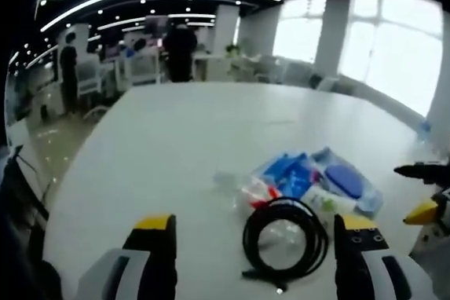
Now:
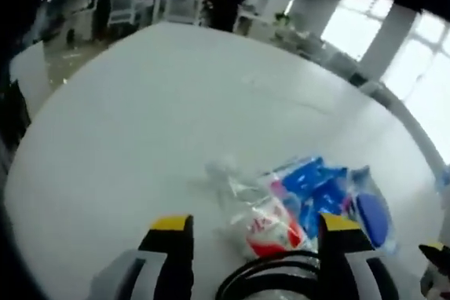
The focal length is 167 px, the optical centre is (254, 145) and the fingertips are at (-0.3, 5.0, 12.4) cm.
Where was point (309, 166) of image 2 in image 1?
[277, 159]
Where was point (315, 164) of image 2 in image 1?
[281, 157]
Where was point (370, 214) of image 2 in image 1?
[340, 178]
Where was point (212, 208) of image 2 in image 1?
[224, 200]
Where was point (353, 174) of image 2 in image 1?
[313, 156]
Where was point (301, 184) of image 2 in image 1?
[274, 170]
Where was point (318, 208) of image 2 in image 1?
[291, 182]
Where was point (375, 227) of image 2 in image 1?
[348, 186]
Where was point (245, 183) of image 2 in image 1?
[241, 181]
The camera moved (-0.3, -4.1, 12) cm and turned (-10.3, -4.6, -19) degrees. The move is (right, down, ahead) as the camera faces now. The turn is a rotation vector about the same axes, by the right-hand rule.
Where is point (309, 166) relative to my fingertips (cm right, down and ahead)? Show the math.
In image 1: (277, 159)
Lens distortion: small
With the camera's turn undone = (277, 159) rotated by (10.3, 4.6, 19) degrees = (290, 138)
Disparity in y = 138 - 166 = -28 px
Pixels from centre = 138 - 145 = -7 px
Depth = (focal length * move down - pixels from centre * move ahead) / disparity = (167 * (-4.1) - (-7) * 12) / (-28) = (-684.7 - (-84)) / (-28) = -600.7 / (-28) = 21.5 cm
Right of the camera ~ 7.4 cm
Down from the camera ~ 2.8 cm
From the fingertips = (right, down, depth) - fingertips = (7.4, 2.8, 21.5) - (-0.3, 5.0, 12.4) = (7.7, -2.2, 9.1) cm
Between the fingers? no
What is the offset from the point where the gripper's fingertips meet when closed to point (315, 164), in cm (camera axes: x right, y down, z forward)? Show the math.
In image 1: (281, 157)
Lens distortion: small
With the camera's turn undone = (281, 157) rotated by (10.3, 4.6, 19) degrees = (294, 138)
Disparity in y = 138 - 164 = -26 px
Pixels from centre = 138 - 145 = -7 px
Depth = (focal length * move down - pixels from centre * move ahead) / disparity = (167 * (-4.1) - (-7) * 12) / (-26) = (-684.7 - (-84)) / (-26) = -600.7 / (-26) = 23.1 cm
Right of the camera ~ 8.9 cm
Down from the camera ~ 2.8 cm
From the fingertips = (right, down, depth) - fingertips = (8.9, 2.8, 23.1) - (-0.3, 5.0, 12.4) = (9.2, -2.2, 10.7) cm
Between the fingers? no
